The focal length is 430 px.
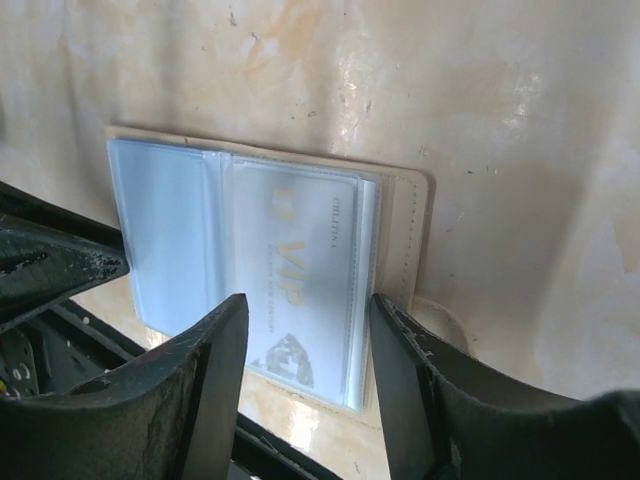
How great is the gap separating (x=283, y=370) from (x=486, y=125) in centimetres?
12.3

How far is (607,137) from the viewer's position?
0.348 ft

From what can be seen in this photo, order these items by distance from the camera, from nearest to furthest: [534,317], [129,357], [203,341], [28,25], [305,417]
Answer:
1. [203,341]
2. [534,317]
3. [305,417]
4. [28,25]
5. [129,357]

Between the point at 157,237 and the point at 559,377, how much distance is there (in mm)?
168

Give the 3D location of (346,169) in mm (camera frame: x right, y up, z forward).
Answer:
(9, 24, 146)

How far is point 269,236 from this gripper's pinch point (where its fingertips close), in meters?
0.03

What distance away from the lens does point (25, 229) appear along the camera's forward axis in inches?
7.00

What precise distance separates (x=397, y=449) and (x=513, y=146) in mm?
84

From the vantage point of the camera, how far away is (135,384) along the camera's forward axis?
2.88 inches

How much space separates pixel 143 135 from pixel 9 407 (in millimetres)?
181

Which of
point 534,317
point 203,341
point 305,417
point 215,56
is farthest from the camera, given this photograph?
point 305,417

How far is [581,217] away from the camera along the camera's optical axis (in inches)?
4.48

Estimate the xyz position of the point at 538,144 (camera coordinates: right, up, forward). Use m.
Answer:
(0.058, 0.025, 0.114)

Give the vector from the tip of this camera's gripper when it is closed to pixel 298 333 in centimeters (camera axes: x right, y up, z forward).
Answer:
(-0.5, -1.6, 2.3)

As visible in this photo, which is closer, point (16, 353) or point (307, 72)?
point (307, 72)

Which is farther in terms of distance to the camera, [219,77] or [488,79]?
[219,77]

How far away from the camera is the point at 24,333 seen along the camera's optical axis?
31.9 cm

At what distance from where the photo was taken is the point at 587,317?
0.392 feet

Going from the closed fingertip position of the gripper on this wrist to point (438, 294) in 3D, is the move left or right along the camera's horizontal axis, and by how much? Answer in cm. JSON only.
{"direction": "right", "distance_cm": 4.3}

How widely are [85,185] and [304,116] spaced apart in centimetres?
15.1

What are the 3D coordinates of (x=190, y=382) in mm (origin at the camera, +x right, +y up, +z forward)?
(-24, -26, 80)

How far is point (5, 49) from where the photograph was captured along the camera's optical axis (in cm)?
24.3

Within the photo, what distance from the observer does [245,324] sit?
0.14 metres

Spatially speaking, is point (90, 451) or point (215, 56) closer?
point (90, 451)

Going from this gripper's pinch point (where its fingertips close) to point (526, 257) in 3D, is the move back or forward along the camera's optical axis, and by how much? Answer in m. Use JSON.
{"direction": "back", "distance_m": 0.025}

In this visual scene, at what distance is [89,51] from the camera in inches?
8.02

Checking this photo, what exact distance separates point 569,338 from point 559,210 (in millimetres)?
38
